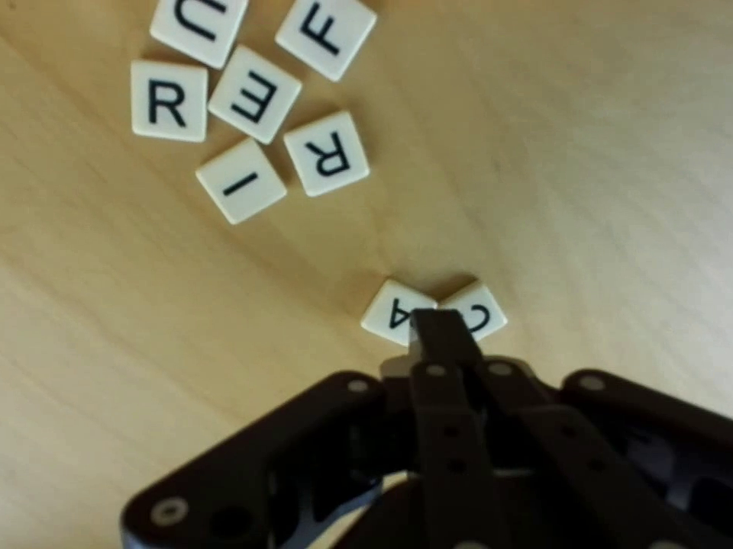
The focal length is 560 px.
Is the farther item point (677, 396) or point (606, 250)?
point (677, 396)

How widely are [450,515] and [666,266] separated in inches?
5.66

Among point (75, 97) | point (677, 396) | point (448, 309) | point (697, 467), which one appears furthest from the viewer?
point (677, 396)

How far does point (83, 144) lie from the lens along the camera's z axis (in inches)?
5.79

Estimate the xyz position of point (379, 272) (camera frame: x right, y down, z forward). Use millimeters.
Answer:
(4, -1, 175)

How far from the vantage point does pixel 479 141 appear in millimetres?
160

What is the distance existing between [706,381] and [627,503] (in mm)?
159

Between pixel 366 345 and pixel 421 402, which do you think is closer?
pixel 421 402

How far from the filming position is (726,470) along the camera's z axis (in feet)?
0.333

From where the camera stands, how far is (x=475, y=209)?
6.66 inches

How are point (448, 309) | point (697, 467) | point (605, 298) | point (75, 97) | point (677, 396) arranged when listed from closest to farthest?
point (697, 467) < point (75, 97) < point (448, 309) < point (605, 298) < point (677, 396)

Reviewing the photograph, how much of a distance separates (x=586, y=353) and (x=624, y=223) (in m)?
0.049

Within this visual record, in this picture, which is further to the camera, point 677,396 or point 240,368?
point 677,396

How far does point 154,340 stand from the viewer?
0.582 feet

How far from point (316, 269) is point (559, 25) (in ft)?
0.307

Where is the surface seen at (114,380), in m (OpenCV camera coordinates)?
(-0.084, 0.035, 0.182)

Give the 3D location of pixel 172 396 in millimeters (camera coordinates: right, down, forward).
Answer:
(-66, 42, 188)

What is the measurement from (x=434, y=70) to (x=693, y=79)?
0.237ft

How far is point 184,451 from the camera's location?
200 mm

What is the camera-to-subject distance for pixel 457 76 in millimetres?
151

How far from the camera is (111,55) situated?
13.8 cm

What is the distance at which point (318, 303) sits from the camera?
178 mm

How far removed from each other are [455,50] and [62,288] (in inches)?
5.20
